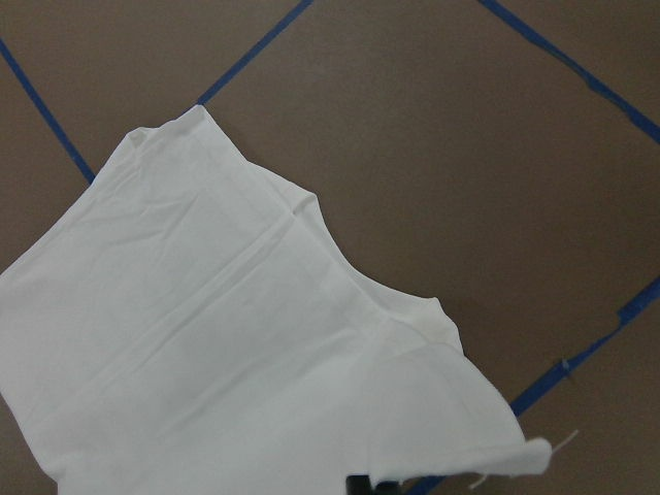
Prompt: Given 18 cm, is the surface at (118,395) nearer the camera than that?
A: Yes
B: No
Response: B

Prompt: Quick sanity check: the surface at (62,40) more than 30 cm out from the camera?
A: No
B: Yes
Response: B

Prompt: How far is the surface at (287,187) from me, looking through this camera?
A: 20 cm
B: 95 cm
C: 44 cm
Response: C

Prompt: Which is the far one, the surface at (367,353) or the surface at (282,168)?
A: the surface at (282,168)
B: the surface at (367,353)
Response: A

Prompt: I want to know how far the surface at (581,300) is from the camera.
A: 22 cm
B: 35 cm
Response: B

